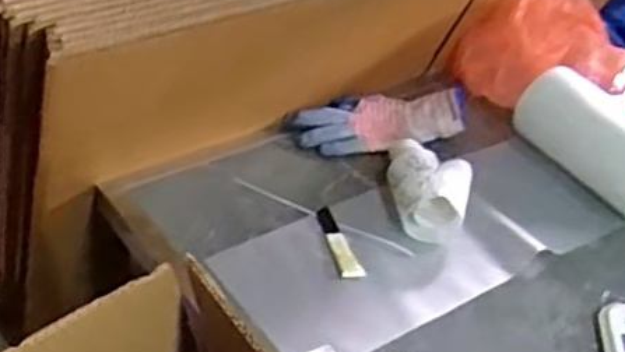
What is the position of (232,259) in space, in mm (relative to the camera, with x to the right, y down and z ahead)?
(-82, 85, 876)

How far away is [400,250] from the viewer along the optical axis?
0.898 m

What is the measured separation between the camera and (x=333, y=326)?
83.1 cm

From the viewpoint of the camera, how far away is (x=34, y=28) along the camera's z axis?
783mm

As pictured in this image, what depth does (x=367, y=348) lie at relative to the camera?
813 mm

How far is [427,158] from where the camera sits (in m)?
0.953

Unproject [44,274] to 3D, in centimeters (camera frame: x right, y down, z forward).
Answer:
(-32.0, 11.7, 101.2)

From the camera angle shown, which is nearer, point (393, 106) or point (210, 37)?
point (210, 37)

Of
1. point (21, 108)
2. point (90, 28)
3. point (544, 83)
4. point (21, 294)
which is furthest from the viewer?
point (21, 294)

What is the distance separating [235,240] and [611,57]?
56.3 cm

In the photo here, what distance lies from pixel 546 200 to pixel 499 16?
0.800ft

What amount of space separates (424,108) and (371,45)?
9.7 centimetres

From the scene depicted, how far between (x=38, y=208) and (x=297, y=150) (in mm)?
304

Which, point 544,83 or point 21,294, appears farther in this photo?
point 21,294

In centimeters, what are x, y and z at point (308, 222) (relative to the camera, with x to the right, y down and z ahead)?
(-0.4, 5.0, 91.0)

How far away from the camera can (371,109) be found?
1.040 metres

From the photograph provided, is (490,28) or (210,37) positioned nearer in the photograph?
(210,37)

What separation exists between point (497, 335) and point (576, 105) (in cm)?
29.7

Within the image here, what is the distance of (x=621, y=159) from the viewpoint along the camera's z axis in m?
0.947

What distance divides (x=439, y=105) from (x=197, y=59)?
1.019 ft

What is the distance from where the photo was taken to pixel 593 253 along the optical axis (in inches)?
37.58

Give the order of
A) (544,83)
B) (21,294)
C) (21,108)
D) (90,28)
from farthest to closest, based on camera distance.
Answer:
(21,294), (544,83), (21,108), (90,28)

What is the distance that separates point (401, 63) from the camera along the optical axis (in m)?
1.083
